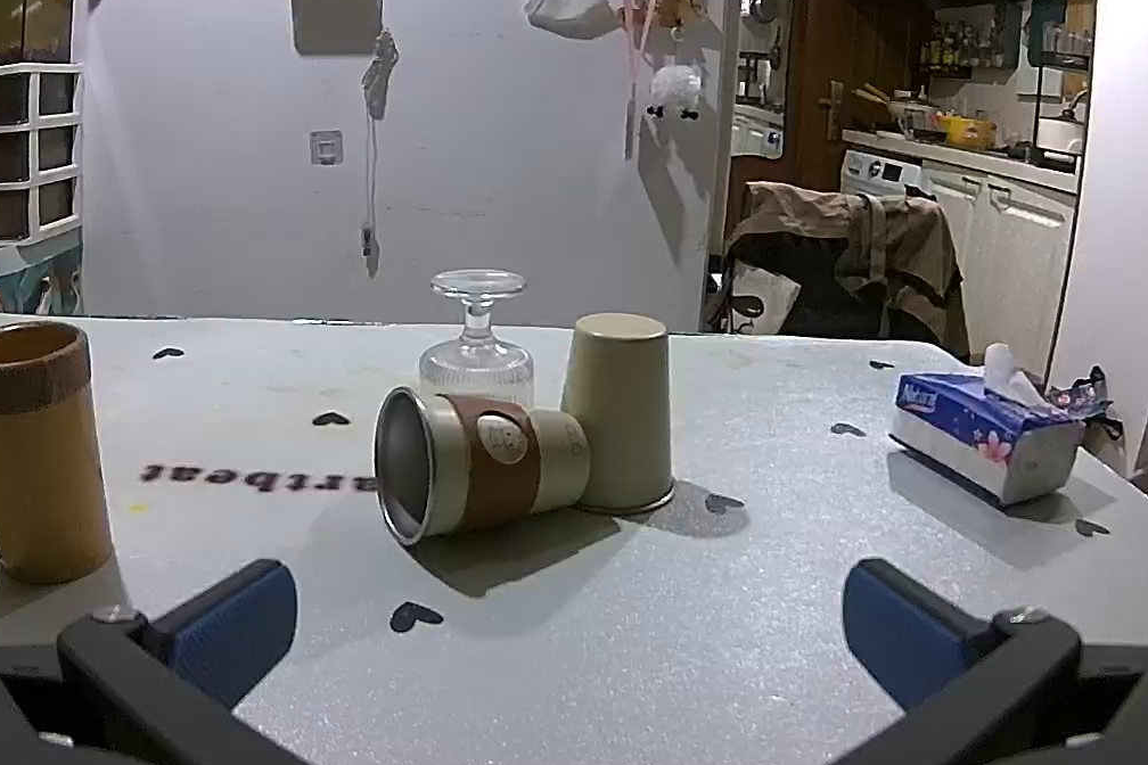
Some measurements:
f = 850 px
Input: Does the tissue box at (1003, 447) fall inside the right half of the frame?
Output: yes
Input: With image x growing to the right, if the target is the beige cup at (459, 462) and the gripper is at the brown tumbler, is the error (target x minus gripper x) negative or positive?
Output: positive
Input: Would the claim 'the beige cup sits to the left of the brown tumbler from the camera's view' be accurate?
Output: no
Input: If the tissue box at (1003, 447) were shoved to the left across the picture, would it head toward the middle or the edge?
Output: the middle
